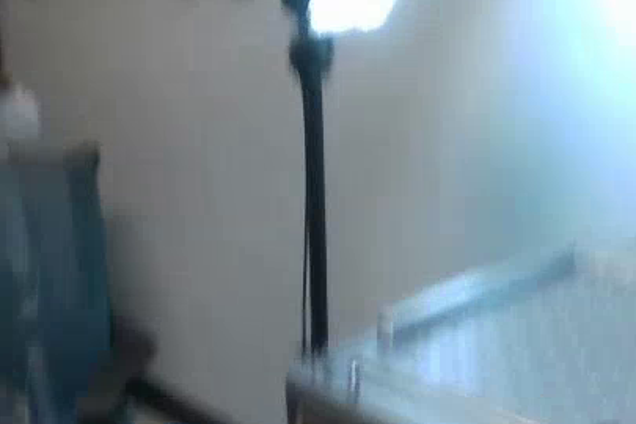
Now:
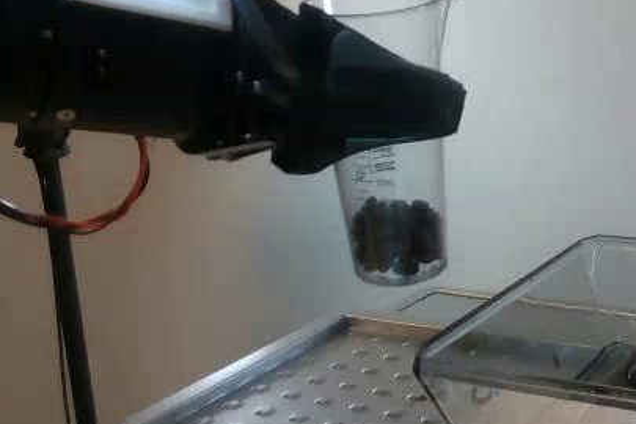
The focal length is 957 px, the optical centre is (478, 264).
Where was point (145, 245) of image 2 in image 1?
[384, 160]
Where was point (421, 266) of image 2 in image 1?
moved
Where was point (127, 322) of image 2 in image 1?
[364, 229]
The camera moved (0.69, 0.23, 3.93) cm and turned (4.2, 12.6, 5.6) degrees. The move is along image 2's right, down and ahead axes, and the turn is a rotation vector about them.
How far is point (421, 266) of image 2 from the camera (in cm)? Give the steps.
Match in image 1: it moved, so can't triangulate
Depth: about 40.2 cm
